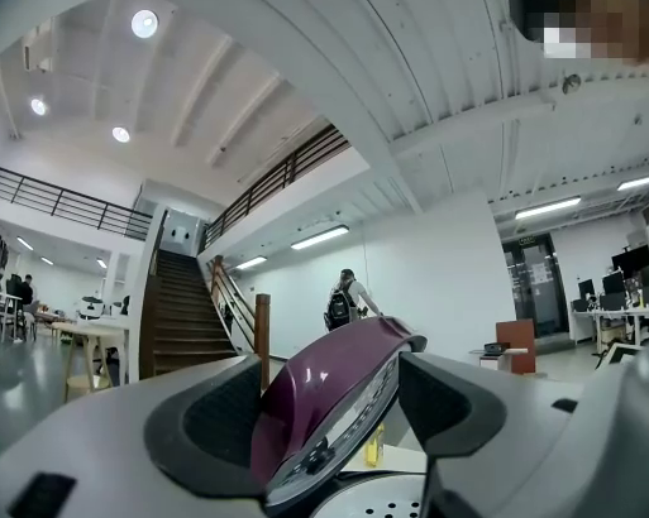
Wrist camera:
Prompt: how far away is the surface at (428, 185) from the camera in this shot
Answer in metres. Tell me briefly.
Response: From the viewpoint of this photo, the surface at (428, 185) is 2.324 metres away.

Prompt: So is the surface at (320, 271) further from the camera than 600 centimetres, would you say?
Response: Nope

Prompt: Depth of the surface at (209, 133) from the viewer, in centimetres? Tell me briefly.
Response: From the viewpoint of this photo, the surface at (209, 133) is 508.3 centimetres away.

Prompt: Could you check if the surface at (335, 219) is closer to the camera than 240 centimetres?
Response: Nope

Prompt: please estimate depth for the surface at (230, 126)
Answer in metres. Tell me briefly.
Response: The surface at (230, 126) lies at roughly 4.982 metres from the camera.

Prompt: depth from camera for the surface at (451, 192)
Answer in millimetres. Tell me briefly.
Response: In this image, the depth of the surface at (451, 192) is roughly 2411 millimetres.

